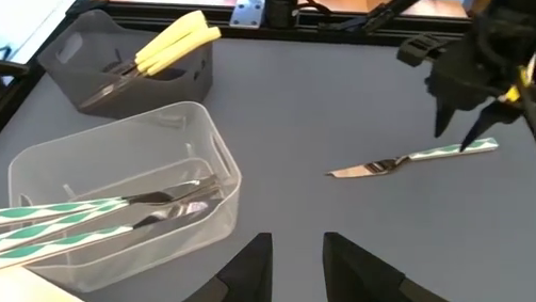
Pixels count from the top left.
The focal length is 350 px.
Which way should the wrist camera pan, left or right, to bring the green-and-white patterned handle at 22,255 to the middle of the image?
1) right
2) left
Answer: 2
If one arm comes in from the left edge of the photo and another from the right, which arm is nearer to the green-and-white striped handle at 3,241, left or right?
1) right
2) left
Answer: 2
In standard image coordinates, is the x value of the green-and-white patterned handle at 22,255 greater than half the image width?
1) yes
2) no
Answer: 2
